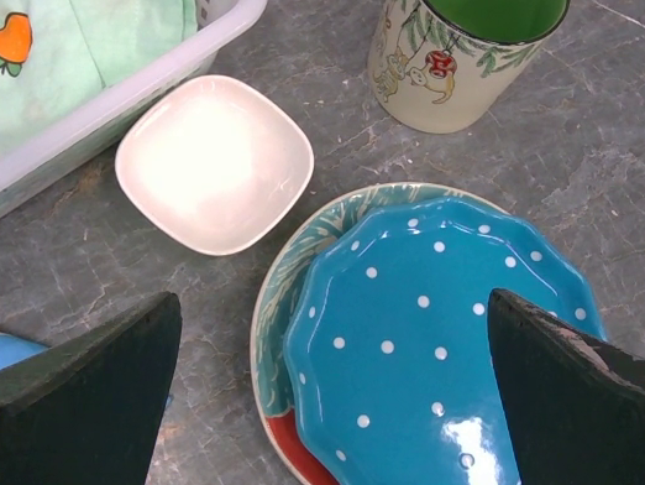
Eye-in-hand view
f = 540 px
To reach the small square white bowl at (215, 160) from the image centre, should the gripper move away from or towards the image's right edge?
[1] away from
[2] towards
1

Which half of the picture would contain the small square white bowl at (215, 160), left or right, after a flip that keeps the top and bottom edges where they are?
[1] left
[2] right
2

